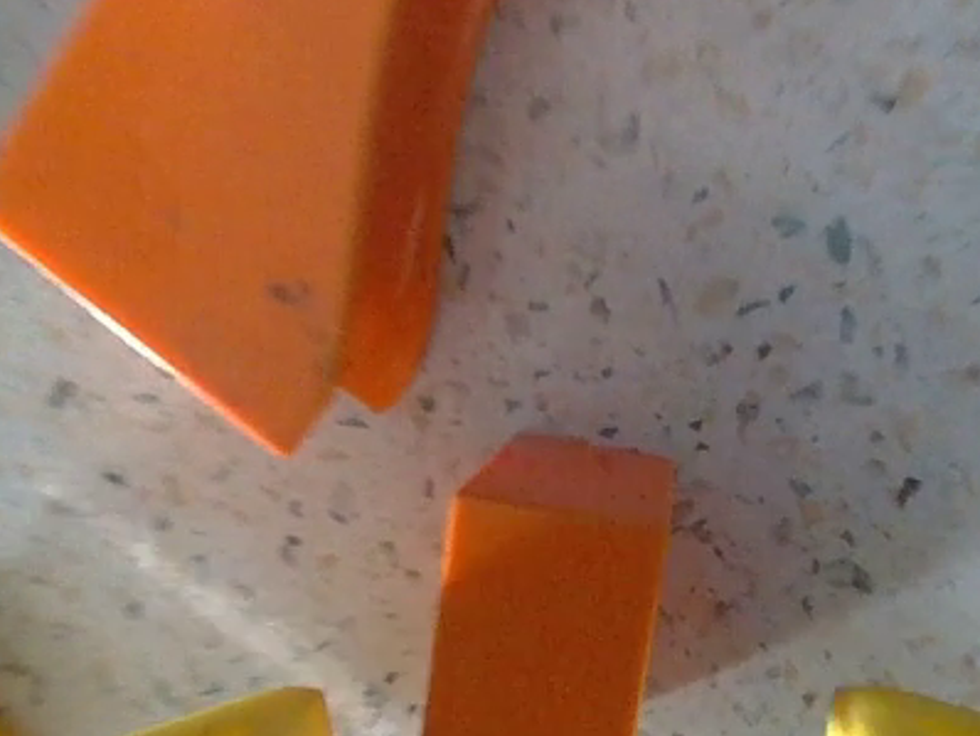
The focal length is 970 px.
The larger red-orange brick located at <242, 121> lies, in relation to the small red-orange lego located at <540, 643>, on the left side of it in the image.
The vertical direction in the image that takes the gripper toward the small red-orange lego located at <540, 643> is up.
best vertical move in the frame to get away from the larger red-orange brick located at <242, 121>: down
